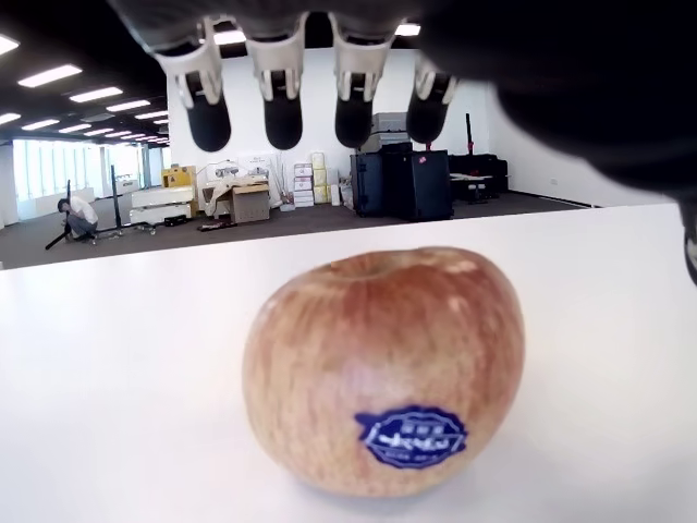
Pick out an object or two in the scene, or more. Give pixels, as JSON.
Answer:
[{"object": "small blue oval sticker", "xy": [411, 437]}]

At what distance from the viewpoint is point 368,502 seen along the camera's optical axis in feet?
0.438

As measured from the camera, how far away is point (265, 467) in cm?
15.5

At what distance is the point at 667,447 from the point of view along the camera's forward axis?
0.407 ft

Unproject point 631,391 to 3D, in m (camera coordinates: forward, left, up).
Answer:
(0.169, -0.132, -0.060)

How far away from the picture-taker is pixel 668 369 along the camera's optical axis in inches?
6.98

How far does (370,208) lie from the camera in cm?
532.6

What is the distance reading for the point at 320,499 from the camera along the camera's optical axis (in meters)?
0.137

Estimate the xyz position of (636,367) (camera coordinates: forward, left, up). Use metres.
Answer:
(0.188, -0.148, -0.053)

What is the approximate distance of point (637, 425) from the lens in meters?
0.144

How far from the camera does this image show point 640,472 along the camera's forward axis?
0.116 m
